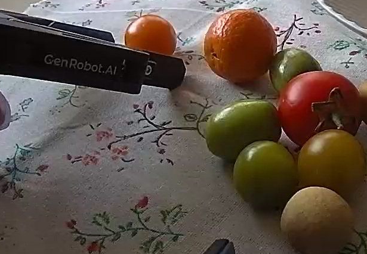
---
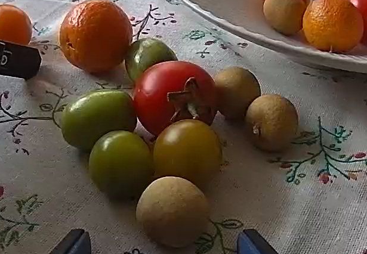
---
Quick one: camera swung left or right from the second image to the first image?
left

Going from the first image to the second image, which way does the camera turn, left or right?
right

